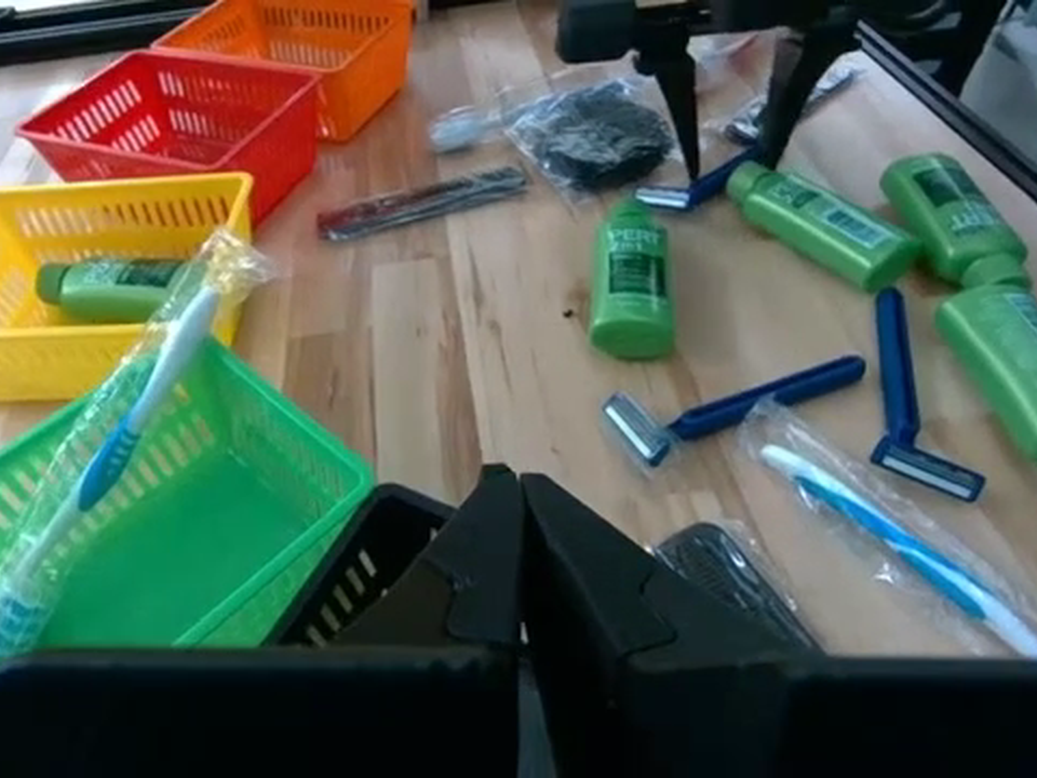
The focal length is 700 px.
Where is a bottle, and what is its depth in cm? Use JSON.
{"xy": [819, 225], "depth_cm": 34.5}
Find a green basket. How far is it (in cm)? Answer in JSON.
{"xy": [191, 575], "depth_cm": 27.3}
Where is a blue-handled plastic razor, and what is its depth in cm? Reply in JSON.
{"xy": [919, 465], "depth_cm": 26.4}
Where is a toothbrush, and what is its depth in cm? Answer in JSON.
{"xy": [18, 616], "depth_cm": 24.6}
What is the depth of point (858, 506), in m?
0.26
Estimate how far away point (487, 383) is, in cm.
32.8
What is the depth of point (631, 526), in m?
0.27
